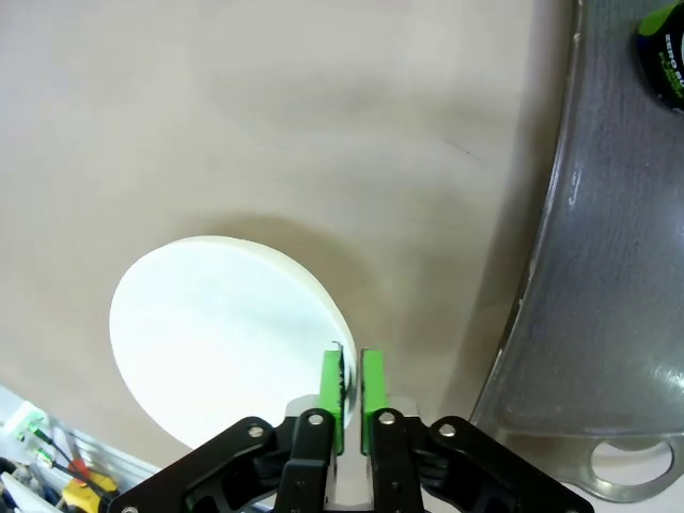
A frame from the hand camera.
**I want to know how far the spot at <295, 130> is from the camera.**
around 16.1 cm

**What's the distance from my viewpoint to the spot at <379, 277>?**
around 18.0 cm

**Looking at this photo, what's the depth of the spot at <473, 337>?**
around 18.4 cm

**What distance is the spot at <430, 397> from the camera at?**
around 20.0 cm

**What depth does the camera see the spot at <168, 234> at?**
around 18.5 cm

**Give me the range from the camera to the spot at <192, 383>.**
around 17.0 cm

